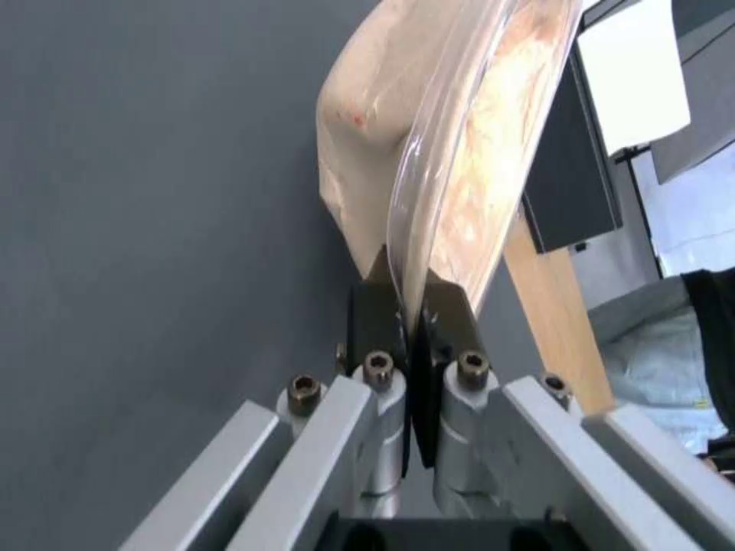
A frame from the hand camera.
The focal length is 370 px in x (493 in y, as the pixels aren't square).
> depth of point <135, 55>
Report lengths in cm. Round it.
13 cm.
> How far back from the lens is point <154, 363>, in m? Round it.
0.12 m.
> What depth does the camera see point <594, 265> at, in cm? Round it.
259 cm.
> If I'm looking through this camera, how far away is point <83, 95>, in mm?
120 mm.
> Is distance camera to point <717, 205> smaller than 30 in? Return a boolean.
False
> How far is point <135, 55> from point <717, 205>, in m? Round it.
2.74 m.
